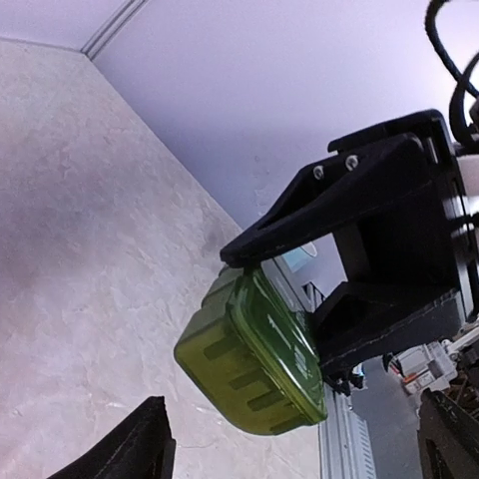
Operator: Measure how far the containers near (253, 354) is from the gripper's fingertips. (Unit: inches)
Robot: 1.2 inches
